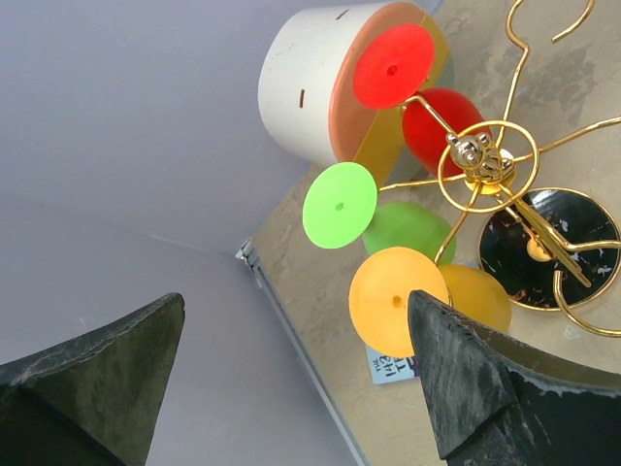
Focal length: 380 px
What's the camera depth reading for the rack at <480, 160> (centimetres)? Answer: 23.1
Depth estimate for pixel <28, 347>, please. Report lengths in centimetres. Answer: 41.6
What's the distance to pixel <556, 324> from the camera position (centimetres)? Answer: 45.4
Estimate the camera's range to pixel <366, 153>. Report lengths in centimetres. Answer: 49.8
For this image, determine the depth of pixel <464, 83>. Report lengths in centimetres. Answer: 61.0
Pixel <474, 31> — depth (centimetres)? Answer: 61.9
